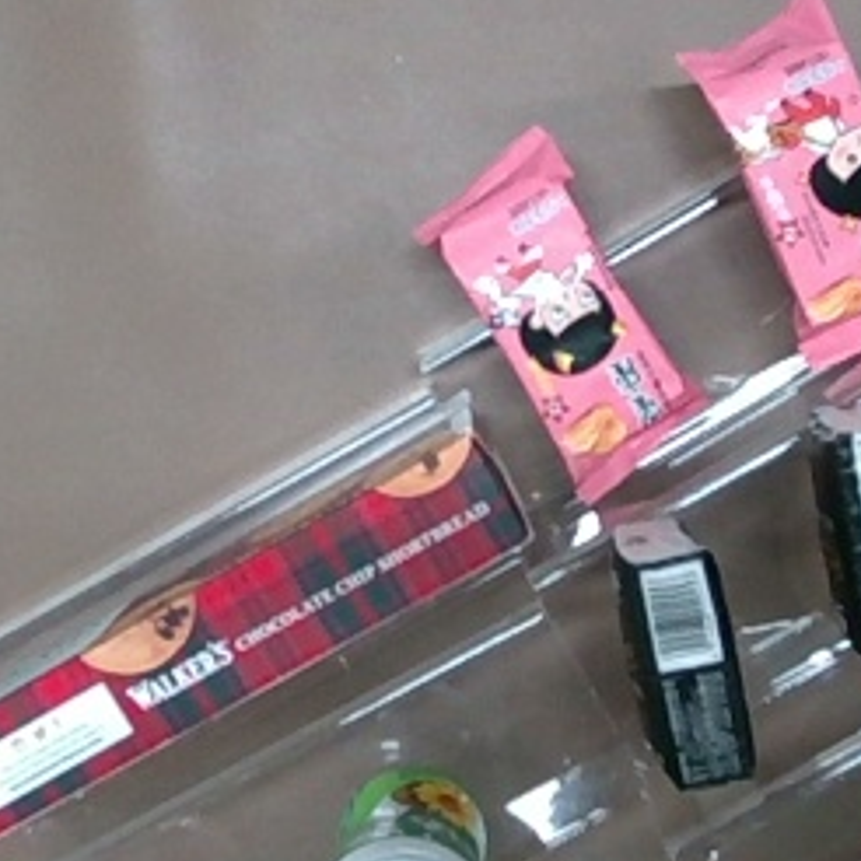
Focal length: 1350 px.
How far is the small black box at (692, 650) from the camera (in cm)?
40.1
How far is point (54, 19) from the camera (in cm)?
53.2
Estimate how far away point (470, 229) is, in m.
0.468
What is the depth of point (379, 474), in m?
0.441
